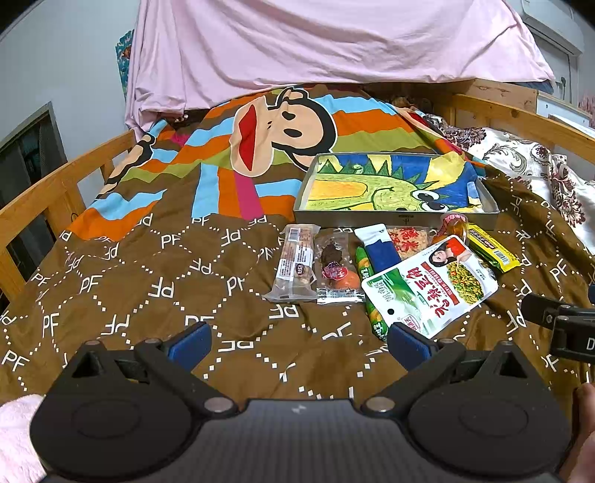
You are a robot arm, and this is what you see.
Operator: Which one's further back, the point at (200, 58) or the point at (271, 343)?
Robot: The point at (200, 58)
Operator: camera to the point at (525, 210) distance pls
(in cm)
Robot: 34.5 centimetres
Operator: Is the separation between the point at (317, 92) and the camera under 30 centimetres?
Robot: No
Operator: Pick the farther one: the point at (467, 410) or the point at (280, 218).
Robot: The point at (280, 218)
